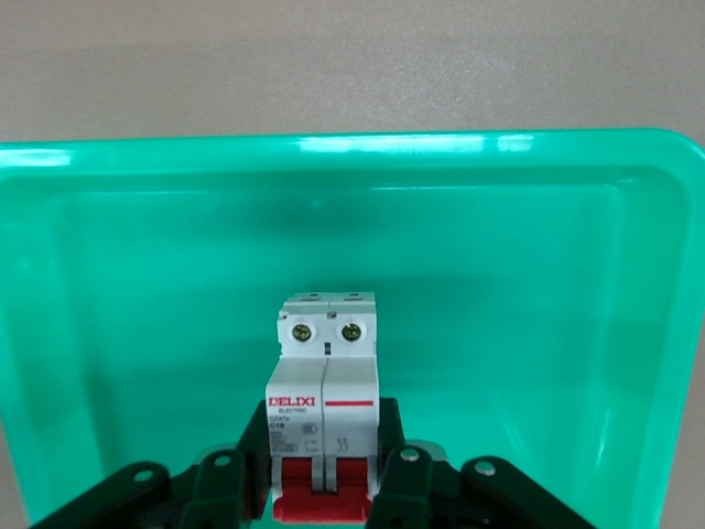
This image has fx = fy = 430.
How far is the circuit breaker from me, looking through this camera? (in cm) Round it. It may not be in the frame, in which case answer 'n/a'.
14

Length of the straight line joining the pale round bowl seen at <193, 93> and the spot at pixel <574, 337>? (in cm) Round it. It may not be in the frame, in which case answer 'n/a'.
n/a

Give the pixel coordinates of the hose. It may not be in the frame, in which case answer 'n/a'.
n/a

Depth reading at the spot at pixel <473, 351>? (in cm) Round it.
22

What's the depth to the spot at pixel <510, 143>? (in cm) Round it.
16

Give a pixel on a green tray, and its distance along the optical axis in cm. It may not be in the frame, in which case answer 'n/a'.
<99, 332>, 23 centimetres

